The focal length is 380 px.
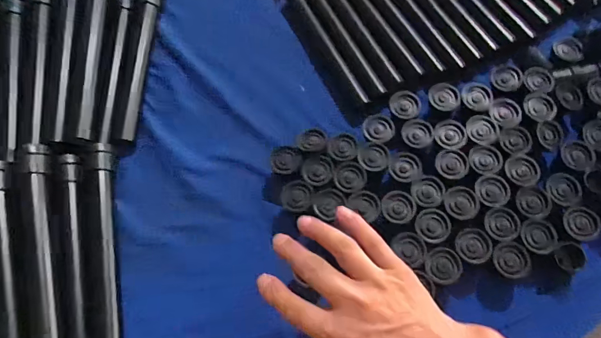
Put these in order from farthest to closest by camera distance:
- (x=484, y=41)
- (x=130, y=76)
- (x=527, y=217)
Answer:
1. (x=130, y=76)
2. (x=484, y=41)
3. (x=527, y=217)

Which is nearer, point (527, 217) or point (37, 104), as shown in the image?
point (527, 217)

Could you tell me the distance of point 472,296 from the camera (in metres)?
0.364

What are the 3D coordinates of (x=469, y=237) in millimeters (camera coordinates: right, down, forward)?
(170, 68, 366)

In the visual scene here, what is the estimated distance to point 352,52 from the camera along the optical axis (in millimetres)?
499

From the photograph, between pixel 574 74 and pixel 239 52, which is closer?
pixel 574 74

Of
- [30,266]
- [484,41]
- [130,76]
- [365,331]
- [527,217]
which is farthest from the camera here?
[130,76]

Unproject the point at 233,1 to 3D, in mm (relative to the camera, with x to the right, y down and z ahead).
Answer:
(-93, -239, 573)

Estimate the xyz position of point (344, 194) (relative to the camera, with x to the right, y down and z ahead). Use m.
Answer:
(0.048, 0.028, 0.404)

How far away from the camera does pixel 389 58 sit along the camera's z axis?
0.481 m

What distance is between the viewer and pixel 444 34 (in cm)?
48.7

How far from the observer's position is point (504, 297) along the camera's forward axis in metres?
0.358

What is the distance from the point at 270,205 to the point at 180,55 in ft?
0.836

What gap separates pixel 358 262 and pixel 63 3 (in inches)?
20.25

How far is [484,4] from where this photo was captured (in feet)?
1.630

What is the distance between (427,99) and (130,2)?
0.426 metres

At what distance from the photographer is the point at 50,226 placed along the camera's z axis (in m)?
0.434

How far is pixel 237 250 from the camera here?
43.5 centimetres

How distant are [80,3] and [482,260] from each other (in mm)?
578

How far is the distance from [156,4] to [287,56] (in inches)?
7.94

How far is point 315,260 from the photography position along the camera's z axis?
0.977 feet

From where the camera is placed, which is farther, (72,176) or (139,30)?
(139,30)

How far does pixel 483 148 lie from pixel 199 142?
13.08 inches
